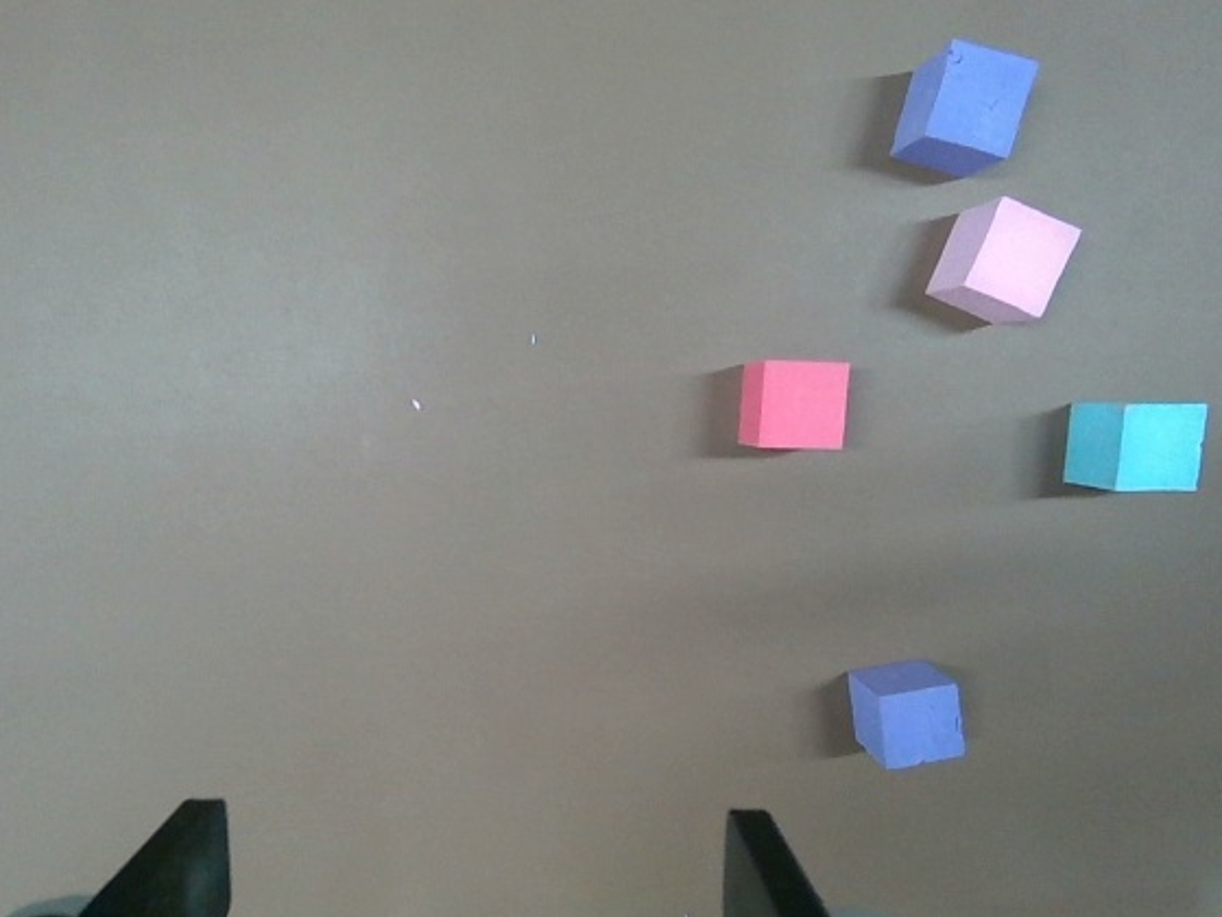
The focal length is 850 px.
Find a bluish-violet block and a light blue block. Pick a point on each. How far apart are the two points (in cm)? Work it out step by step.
Bluish-violet block: pixel (967, 97), depth ~ 55.5 cm
Light blue block: pixel (1127, 446), depth ~ 59.2 cm
Offset across the image ~ 26.3 cm
Depth offset = 59.2 - 55.5 = 3.7 cm
Straight-line distance = sqrt(offset across the image**2 + depth offset**2) = sqrt(26.3**2 + 3.7**2) = 26.6 cm
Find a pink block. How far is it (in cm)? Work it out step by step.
Position in the image: (1007, 254)
Edge pixels: (950, 238), (1054, 284)
Size in pixels = sqrt((1054 - 950)**2 + (284 - 238)**2) = 114 px
True size ~ 7.6 cm
Depth = focal length * true size / size in pixels = 850 * 7.6 / 114 = 56.7 cm
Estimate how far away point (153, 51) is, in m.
0.599
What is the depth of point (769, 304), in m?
0.632
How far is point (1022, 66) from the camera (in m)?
0.553
